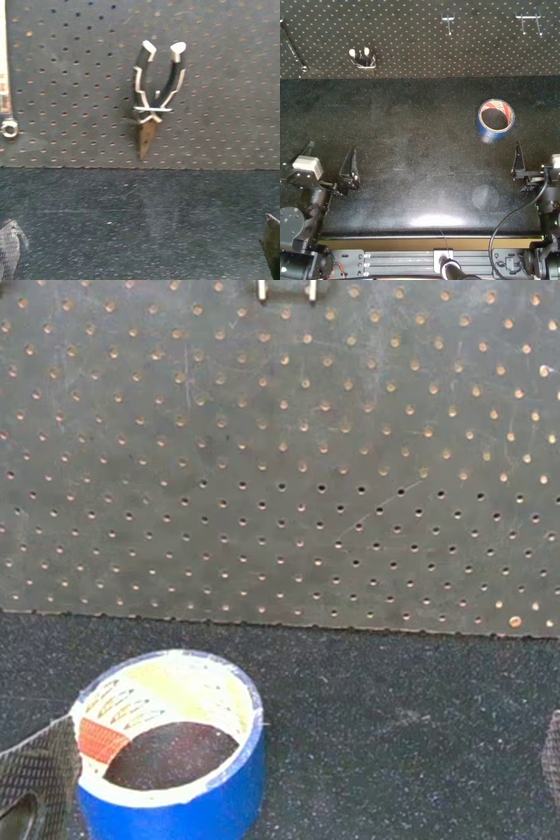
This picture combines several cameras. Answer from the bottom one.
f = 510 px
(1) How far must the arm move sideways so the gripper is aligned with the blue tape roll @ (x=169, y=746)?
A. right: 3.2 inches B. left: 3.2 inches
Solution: B. left: 3.2 inches
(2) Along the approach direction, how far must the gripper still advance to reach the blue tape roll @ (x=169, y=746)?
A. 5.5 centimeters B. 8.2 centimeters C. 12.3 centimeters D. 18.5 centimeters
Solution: C. 12.3 centimeters
